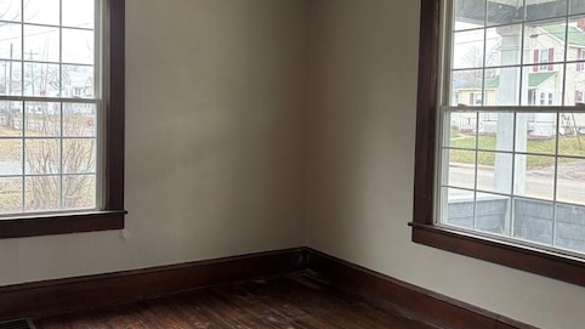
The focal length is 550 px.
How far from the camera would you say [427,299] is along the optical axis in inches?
154

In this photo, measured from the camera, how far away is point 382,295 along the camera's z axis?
426 centimetres

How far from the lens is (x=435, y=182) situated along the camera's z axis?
3896mm

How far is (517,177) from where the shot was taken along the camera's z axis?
3.41 m

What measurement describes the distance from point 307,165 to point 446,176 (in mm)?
1517

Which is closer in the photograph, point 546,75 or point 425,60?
point 546,75

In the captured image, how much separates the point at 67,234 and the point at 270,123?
1.91m

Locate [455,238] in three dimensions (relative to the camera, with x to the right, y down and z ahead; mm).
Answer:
(1085, 491, 3715)

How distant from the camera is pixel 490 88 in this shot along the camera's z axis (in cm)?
355

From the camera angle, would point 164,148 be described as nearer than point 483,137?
No

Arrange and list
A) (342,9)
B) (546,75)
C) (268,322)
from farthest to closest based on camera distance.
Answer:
(342,9) → (268,322) → (546,75)

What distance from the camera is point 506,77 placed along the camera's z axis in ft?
11.3

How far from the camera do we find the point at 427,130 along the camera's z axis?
389 centimetres

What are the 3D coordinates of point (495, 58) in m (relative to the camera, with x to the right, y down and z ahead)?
(1.29, -0.67, 3.51)

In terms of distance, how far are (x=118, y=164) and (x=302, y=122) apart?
68.7 inches

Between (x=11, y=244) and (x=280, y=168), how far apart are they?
225 cm

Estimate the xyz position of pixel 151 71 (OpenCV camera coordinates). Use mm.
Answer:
(-1086, -718, 4138)

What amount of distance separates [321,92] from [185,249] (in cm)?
180

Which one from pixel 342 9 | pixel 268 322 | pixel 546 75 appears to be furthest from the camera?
pixel 342 9

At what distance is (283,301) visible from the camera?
4.25m

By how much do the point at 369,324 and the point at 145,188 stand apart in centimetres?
194

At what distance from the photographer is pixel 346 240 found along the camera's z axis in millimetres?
4658

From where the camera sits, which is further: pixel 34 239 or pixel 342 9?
pixel 342 9
